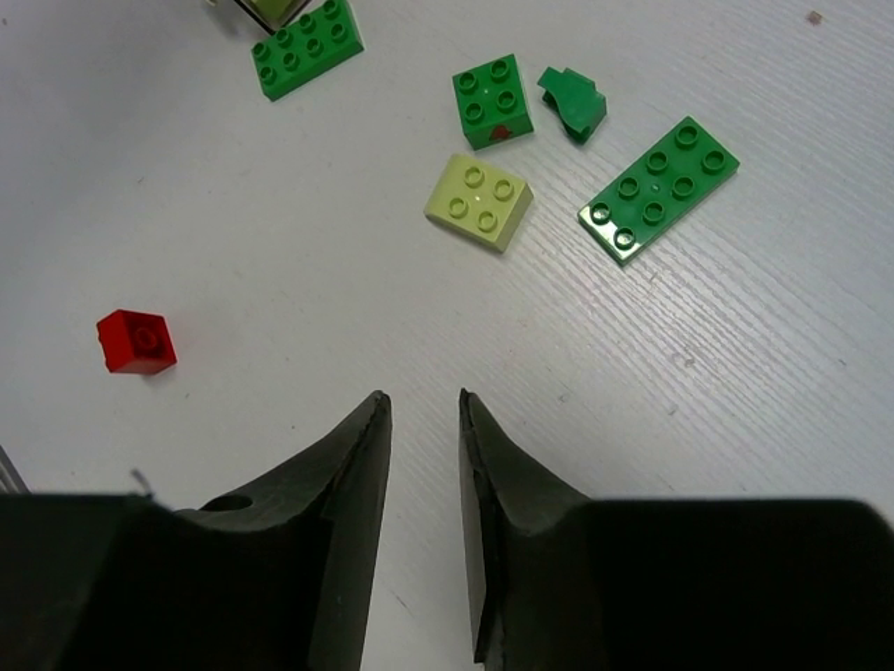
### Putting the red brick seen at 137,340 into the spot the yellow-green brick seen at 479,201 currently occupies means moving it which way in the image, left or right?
Right.

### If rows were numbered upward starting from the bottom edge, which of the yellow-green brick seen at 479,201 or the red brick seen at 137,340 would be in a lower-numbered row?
The red brick.

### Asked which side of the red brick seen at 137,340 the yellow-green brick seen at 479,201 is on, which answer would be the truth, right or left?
Right.

